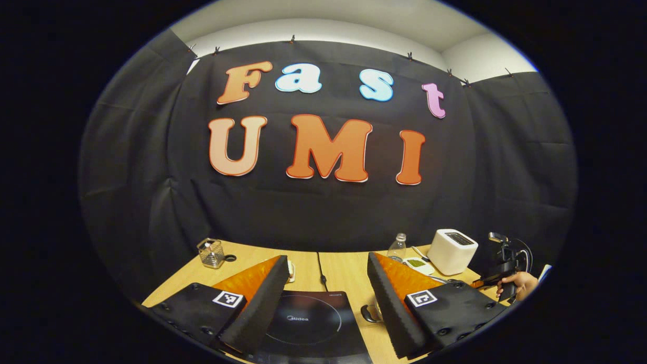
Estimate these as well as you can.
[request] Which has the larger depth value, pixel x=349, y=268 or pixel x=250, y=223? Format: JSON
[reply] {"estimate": "pixel x=250, y=223"}
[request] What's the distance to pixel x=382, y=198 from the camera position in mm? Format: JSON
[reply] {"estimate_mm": 756}
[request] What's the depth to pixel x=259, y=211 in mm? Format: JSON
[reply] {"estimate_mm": 744}
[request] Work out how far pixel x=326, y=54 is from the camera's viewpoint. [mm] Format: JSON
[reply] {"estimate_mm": 650}
